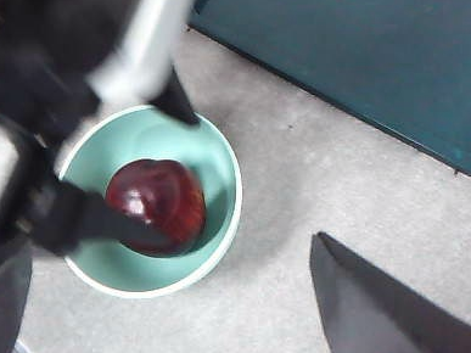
- In a left-right mirrored copy of this photo, which side shows the plum, left or right?
(A) right (B) left
- A
- Pushing it toward the image centre, which direction does the plum go: right or left?
(A) right (B) left
- A
- If the picture stays fixed, which way must the frame move to put the dark flat tray seen at (380,12) in the centre, left or right?
(A) left (B) right
- B
